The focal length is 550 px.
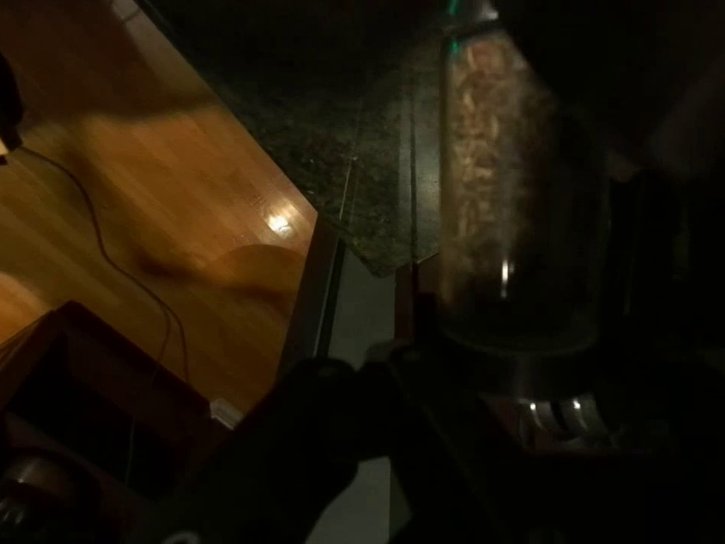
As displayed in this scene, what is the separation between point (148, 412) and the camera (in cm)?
189.2

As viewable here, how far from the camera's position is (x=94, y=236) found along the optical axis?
168.0 cm

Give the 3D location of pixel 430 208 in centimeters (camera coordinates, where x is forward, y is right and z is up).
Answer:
(49.2, 6.1, 5.7)

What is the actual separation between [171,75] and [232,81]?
3.445 feet

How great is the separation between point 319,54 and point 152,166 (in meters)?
1.23

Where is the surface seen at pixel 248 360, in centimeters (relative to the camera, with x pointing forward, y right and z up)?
(196.2, -39.1, -30.9)

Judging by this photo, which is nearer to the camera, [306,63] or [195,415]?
[306,63]

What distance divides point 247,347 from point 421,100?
62.99 inches

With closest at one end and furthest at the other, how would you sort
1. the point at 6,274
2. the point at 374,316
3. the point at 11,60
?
the point at 374,316
the point at 11,60
the point at 6,274

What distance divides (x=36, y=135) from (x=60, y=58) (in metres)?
0.23

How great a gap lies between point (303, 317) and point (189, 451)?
148.0cm

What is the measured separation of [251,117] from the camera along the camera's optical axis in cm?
45.6

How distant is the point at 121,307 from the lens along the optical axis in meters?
1.84

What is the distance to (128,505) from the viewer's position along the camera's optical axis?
1.72m

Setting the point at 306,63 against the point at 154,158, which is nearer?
the point at 306,63

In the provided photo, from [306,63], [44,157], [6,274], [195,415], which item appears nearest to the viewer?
[306,63]

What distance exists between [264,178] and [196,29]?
112.3 centimetres

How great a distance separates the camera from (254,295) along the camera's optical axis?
70.26 inches

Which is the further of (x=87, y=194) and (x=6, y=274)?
(x=6, y=274)

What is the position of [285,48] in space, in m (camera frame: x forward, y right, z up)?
(0.421, -0.057, 0.167)

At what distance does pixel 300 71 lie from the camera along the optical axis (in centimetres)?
43.0

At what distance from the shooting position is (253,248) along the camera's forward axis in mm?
1674

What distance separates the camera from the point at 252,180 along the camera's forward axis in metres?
1.53
